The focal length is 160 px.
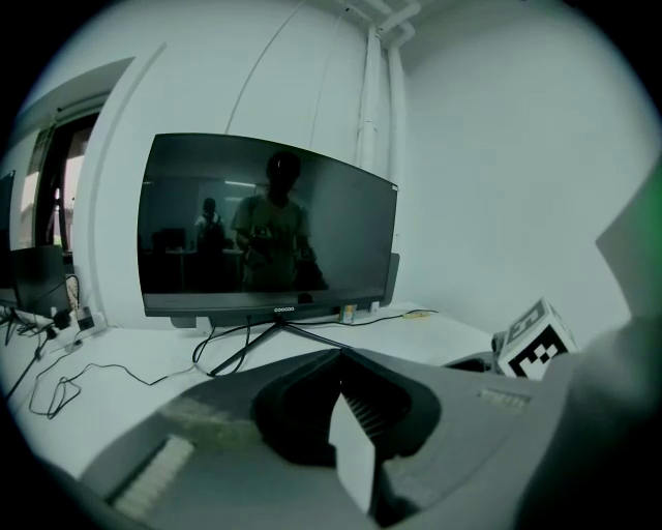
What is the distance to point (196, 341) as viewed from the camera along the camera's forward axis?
290mm

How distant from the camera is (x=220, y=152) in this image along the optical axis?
0.215m

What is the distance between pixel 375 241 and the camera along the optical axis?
42.0cm

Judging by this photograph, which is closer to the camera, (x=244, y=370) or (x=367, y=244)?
(x=244, y=370)

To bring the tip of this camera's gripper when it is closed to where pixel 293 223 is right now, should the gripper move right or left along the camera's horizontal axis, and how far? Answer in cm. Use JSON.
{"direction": "left", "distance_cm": 9.3}

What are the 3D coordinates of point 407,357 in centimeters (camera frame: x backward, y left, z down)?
(-35.2, -18.8, 23.4)

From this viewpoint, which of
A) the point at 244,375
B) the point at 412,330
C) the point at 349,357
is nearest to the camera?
the point at 244,375

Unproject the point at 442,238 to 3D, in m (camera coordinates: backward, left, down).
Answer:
(-0.669, -0.526, -0.143)

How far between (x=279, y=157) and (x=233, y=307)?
32.0 cm

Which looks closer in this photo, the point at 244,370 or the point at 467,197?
the point at 244,370

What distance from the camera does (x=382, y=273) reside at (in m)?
0.455

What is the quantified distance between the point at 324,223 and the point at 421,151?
2.822ft

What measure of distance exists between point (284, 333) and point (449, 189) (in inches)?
36.42

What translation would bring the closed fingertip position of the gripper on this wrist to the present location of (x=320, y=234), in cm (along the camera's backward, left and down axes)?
(-23.1, 4.0, -12.8)

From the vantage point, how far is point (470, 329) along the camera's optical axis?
495mm

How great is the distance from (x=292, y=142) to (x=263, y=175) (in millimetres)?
344

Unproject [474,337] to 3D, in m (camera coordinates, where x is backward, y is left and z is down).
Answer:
(-0.432, -0.514, 0.259)

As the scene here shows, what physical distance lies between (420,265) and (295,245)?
703 mm

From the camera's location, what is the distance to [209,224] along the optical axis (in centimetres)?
23.5

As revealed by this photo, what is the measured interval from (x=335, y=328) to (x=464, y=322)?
0.600 metres

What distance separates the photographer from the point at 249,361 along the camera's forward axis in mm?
283

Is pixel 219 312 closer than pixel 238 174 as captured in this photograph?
No

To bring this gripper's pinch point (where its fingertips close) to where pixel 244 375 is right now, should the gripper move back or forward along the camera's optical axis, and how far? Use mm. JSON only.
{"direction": "back", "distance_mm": 53}

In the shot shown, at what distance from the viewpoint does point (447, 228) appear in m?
0.645

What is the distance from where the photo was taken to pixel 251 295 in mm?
296

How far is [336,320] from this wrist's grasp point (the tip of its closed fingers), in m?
0.424

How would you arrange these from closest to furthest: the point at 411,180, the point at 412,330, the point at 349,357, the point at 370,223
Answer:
the point at 349,357 < the point at 370,223 < the point at 412,330 < the point at 411,180
